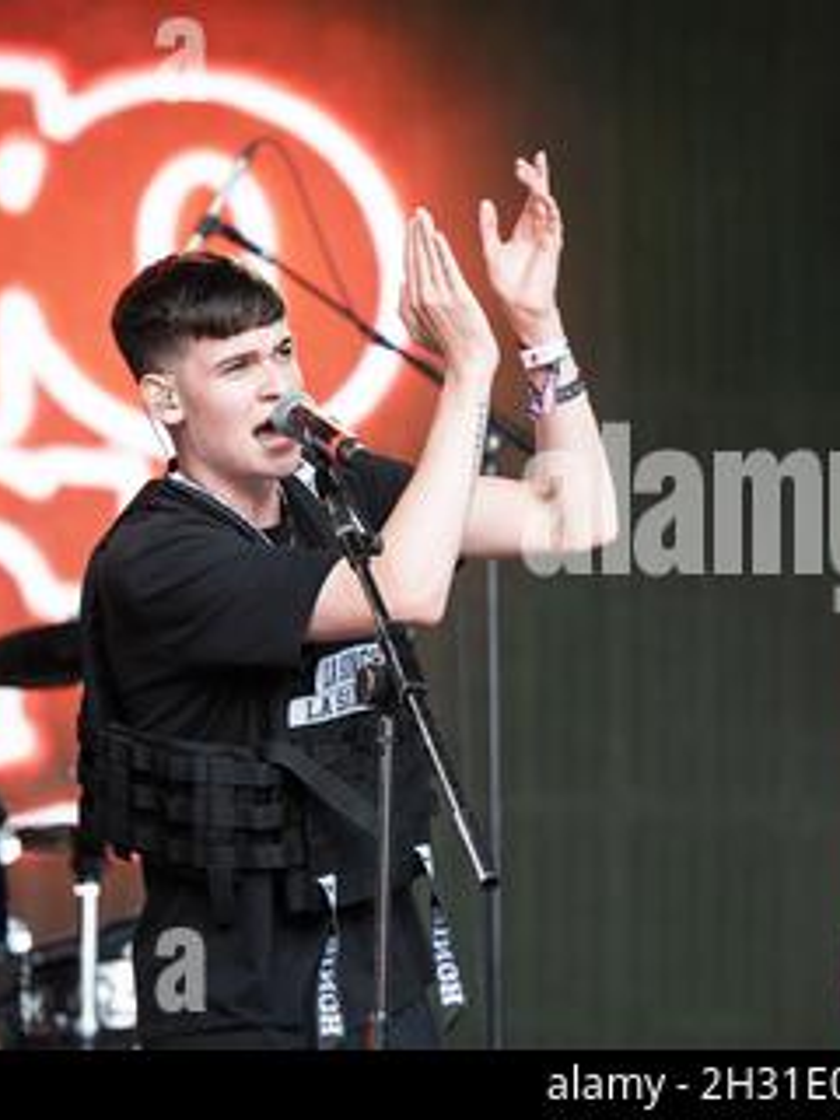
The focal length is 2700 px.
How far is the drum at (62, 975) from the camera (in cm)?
588.3
